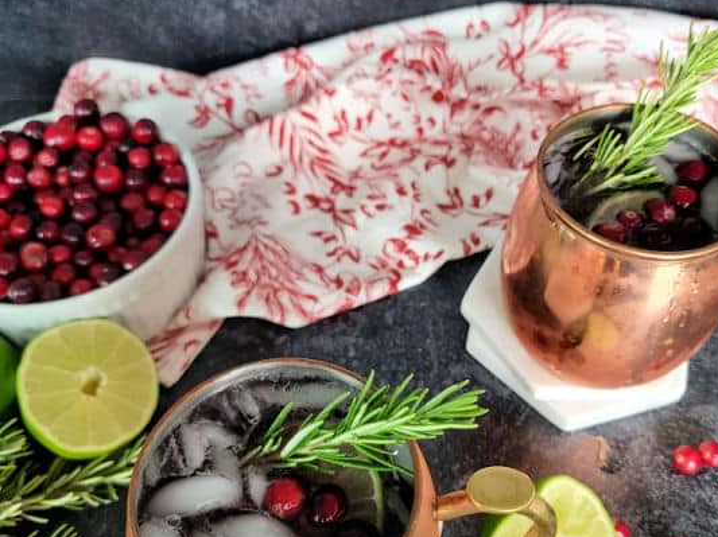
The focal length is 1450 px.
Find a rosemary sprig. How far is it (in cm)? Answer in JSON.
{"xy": [368, 425], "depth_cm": 42.4}
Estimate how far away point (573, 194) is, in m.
0.525
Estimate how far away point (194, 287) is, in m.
0.652
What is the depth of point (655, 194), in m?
0.527
